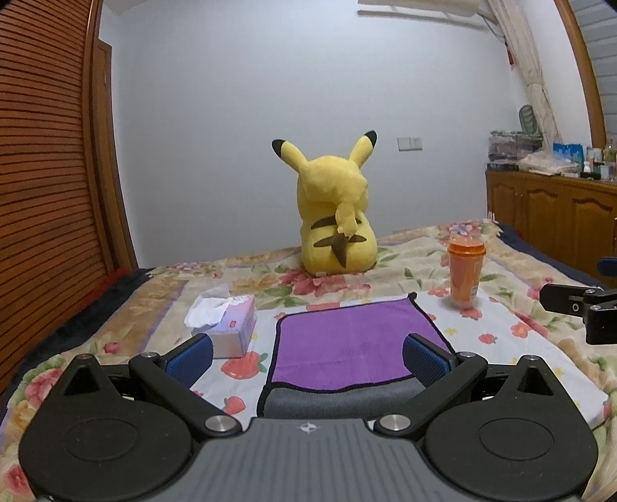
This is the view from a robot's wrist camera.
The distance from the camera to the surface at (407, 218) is 189.9 cm.
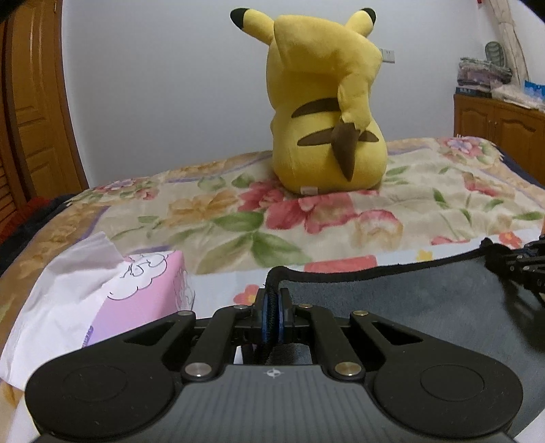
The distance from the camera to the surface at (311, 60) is 33.7 cm.
